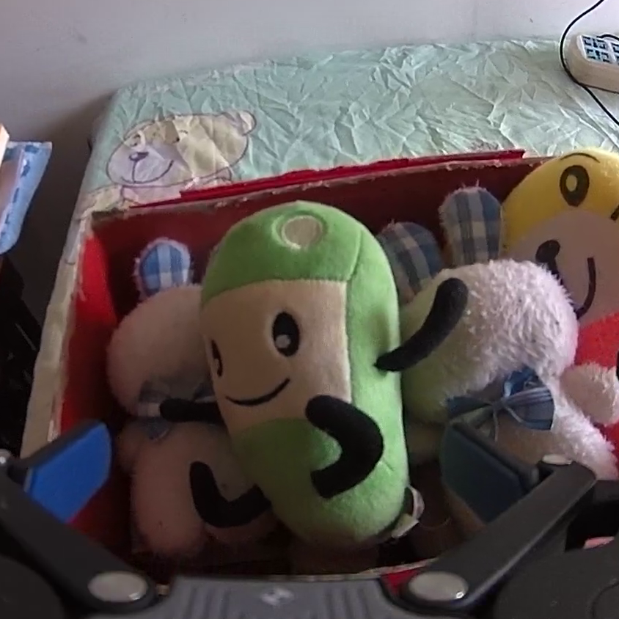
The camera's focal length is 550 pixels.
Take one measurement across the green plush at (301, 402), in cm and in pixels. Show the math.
Real size ≈ 10.8 cm
Edges: (271, 507), (354, 219)
Size in the image = √((354 − 271)² + (507 − 219)²) = 300 px
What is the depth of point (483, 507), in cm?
11.0
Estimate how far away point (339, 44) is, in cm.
63.5
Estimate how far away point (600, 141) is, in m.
0.483
